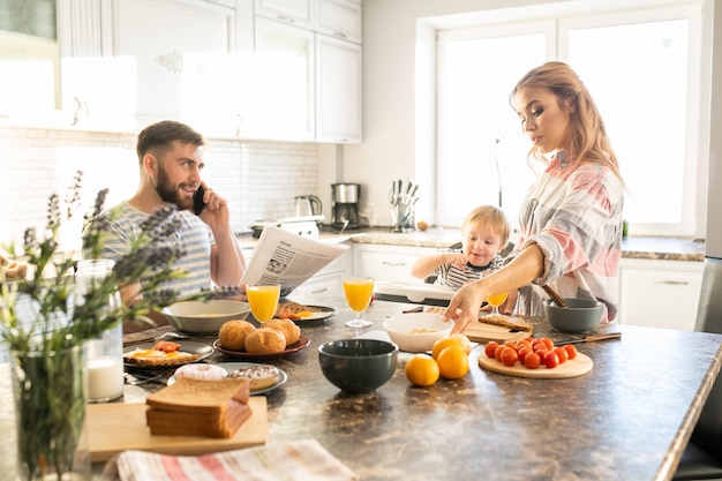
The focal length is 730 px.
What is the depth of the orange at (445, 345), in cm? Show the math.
Edge pixels: (431, 353), (462, 341)
Physical size ≈ 7.2 cm
Size in pixels = √((462 − 431)² + (353 − 341)²) = 33 px
Distance from the camera = focal length × physical size / size in pixels = 730 × 7.2 / 33 = 159.3 cm
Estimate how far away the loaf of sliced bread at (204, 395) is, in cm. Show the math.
Edge pixels: (148, 396), (249, 397)
Physical size ≈ 16.5 cm
Size in pixels = √((249 − 148)² + (397 − 396)²) = 101 px
Distance from the camera = focal length × physical size / size in pixels = 730 × 16.5 / 101 = 119.3 cm
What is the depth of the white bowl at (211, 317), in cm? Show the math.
Edge pixels: (161, 312), (250, 312)
Physical size ≈ 23.7 cm
Size in pixels = 250 − 161 = 89 px
Distance from the camera = focal length × physical size / size in pixels = 730 × 23.7 / 89 = 194.4 cm
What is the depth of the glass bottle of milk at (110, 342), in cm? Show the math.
Edge pixels: (93, 260), (109, 401)
Physical size ≈ 27.0 cm
Size in pixels = √((109 − 93)² + (401 − 260)²) = 142 px
Distance from the camera = focal length × physical size / size in pixels = 730 × 27.0 / 142 = 138.8 cm
